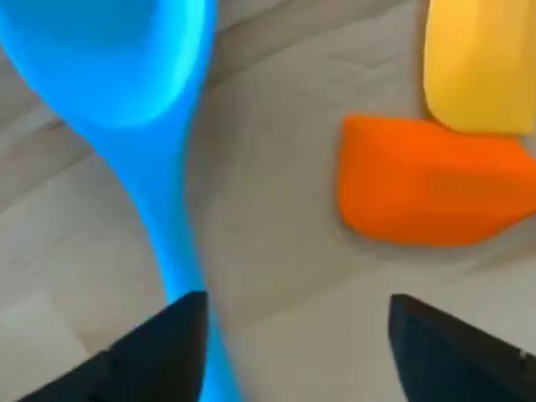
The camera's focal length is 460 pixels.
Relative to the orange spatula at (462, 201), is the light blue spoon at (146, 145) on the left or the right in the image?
left

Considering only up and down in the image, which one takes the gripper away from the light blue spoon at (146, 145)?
down

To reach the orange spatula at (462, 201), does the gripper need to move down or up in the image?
up

